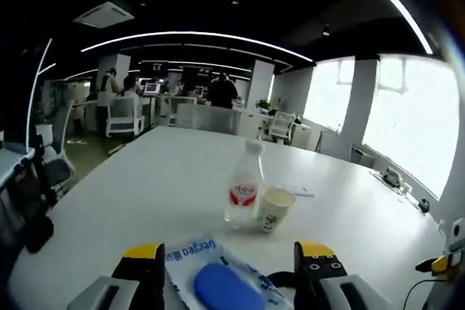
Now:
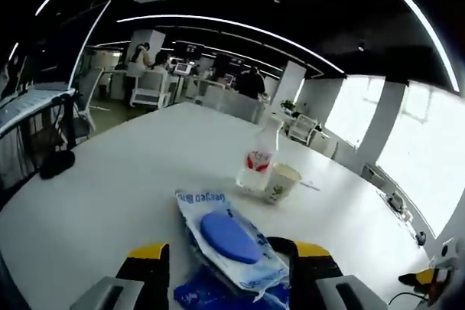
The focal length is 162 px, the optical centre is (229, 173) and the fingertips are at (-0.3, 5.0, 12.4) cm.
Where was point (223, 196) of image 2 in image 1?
[213, 242]
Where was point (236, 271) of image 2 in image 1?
out of view
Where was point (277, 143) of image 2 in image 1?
[261, 168]
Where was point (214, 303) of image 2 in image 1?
out of view
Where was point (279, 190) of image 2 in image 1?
[273, 219]
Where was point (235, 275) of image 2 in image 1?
out of view
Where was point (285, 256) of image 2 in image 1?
[291, 289]
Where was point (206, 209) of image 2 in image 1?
[197, 263]
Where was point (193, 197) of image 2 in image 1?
[181, 253]
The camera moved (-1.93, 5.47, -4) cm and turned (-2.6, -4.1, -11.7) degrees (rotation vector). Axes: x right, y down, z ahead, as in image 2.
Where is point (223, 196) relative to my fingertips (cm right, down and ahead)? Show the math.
In image 1: (213, 242)
Lens distortion: too large to triangulate
Estimated depth: about 30.6 cm
Right of the camera = (x - centre x) * depth / focal length = (223 - 229) * 30.6 / 162 = -1.1 cm
Down from the camera = (y - centre y) * depth / focal length = (196 - 173) * 30.6 / 162 = 4.3 cm
From the fingertips = (right, down, depth) - fingertips = (-1.1, 4.3, 30.6) - (-0.3, 5.0, 12.4) = (-0.8, -0.7, 18.2) cm
Would closing now pinch that exact spot? no
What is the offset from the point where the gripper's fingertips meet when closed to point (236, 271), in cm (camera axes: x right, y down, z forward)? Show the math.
In image 1: out of view, so can't triangulate
Estimated depth: about 15.1 cm
Right of the camera: about 0.7 cm
Down from the camera: about 10.4 cm
From the fingertips = (right, down, depth) - fingertips = (0.7, 10.4, 15.1) - (-0.3, 5.0, 12.4) = (1.0, 5.4, 2.7) cm
Would closing now pinch that exact spot? no
